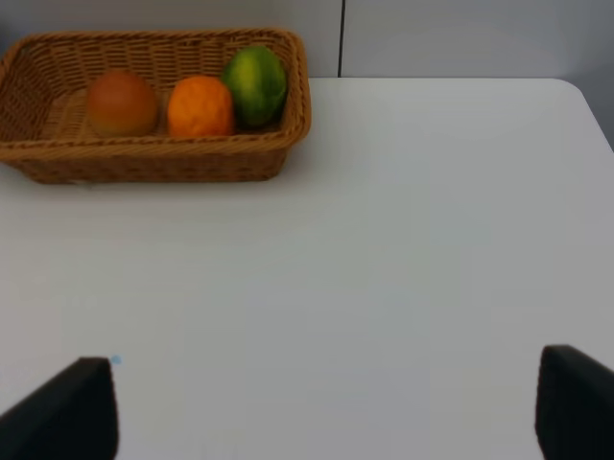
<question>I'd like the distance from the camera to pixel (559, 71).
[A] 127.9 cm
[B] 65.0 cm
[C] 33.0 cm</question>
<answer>B</answer>
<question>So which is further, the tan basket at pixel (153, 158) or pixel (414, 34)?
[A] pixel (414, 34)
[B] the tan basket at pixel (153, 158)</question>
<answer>A</answer>
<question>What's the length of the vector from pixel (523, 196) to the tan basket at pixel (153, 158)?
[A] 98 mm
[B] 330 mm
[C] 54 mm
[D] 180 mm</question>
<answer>B</answer>
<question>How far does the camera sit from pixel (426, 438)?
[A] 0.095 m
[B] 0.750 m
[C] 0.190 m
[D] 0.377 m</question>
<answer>D</answer>
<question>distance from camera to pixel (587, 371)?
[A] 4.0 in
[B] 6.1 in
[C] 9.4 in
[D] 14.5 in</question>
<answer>A</answer>
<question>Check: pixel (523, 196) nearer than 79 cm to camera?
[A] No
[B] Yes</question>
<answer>B</answer>
